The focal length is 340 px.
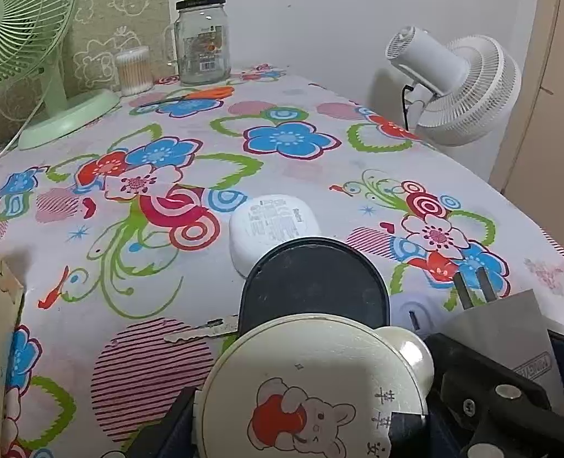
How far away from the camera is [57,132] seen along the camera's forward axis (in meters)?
0.379

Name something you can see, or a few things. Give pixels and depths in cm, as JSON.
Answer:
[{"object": "flowered tablecloth", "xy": [149, 249], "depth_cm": 18.4}, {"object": "white rounded box", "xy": [268, 229], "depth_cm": 16.1}, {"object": "white floor fan", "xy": [458, 83], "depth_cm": 58.5}, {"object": "round cream case", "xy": [309, 425], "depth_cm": 8.8}, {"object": "dark oval case", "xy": [312, 282], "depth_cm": 12.4}, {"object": "key", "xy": [200, 331], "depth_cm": 13.9}]

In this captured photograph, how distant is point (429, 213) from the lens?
0.205 m

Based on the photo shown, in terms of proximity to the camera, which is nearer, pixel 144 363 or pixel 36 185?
pixel 144 363

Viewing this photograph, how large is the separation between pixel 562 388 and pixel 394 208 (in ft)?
0.482

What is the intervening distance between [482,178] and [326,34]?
32.97 inches

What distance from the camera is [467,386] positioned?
7.4 centimetres

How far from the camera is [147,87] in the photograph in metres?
0.496

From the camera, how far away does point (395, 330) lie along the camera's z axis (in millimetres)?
104

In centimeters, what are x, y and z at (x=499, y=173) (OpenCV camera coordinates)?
(79.2, -25.1, 107.0)

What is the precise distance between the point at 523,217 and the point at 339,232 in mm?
150

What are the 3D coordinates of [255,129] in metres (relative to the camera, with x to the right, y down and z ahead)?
(-0.026, -0.095, 0.311)

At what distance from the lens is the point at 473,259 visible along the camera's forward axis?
17.2cm

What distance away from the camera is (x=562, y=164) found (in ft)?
2.602

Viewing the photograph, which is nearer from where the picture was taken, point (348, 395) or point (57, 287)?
point (348, 395)

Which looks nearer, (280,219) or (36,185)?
(280,219)

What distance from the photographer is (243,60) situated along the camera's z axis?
608mm

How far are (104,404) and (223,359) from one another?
64 mm
